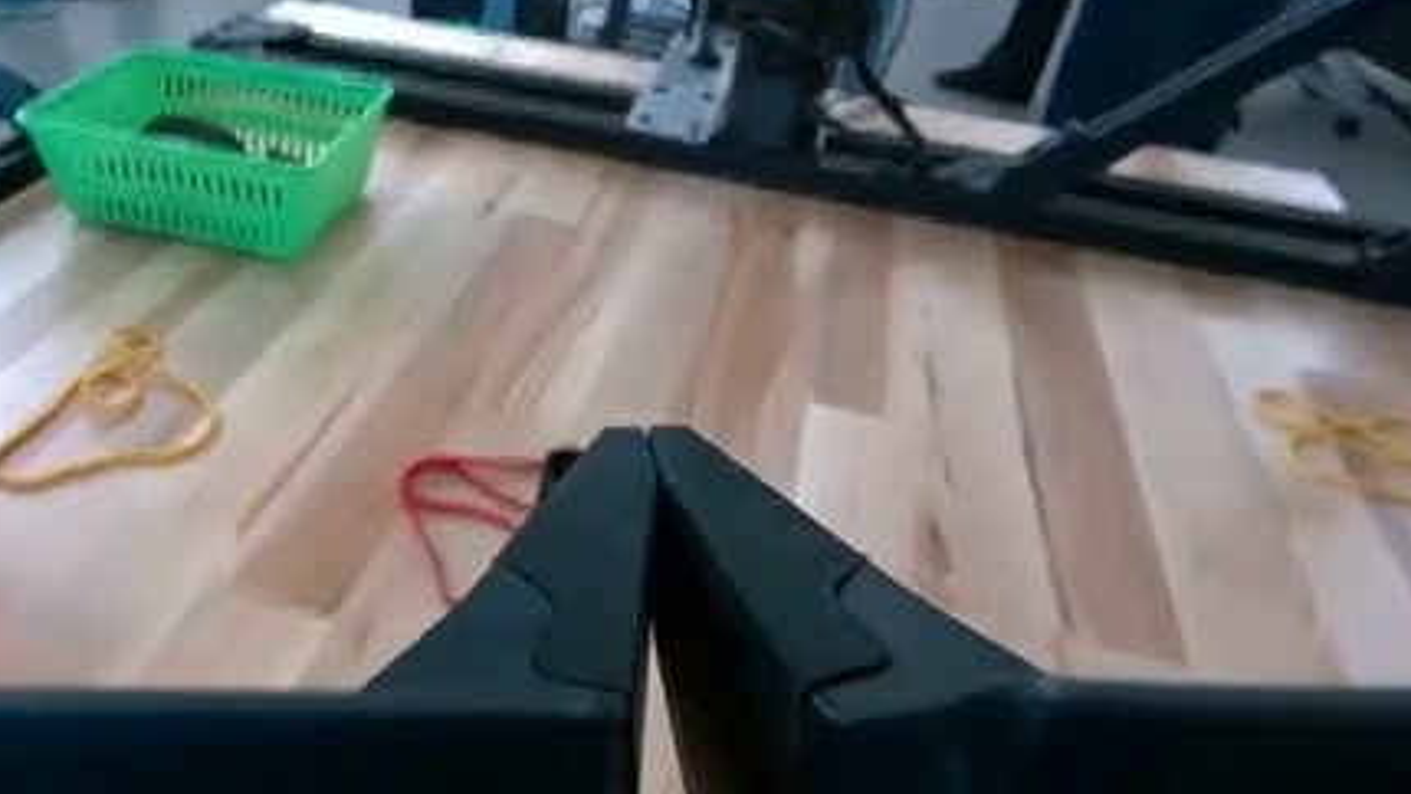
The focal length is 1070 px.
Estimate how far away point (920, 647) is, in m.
0.062
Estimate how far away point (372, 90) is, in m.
0.564
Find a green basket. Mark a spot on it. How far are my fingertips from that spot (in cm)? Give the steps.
Where the fingertips would meet: at (656, 481), depth ~ 11.0 cm
Green basket: at (175, 188), depth ~ 49.9 cm
Forward = object depth - fingertip depth = 49.9 - 11.0 = 38.9 cm
Right of the fingertips ~ -19.0 cm
Down from the fingertips ~ -6.9 cm
Straight-line distance = sqrt(forward**2 + right**2 + down**2) = sqrt(38.9**2 + (-19.0)**2 + (-6.9)**2) = 43.8 cm
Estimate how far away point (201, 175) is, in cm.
49.0
